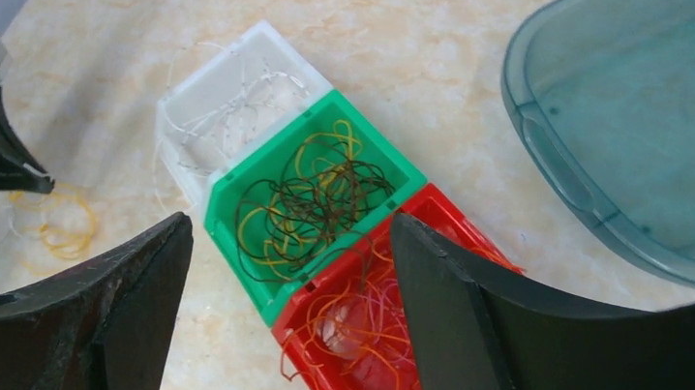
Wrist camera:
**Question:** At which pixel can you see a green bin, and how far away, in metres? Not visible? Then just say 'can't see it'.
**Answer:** <223, 195>, 0.37 metres

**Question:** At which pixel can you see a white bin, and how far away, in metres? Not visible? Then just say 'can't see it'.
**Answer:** <232, 104>, 0.47 metres

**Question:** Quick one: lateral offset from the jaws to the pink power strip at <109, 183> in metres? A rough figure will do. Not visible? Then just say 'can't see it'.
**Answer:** can't see it

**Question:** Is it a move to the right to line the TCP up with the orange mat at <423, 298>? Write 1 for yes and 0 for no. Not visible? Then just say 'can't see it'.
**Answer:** can't see it

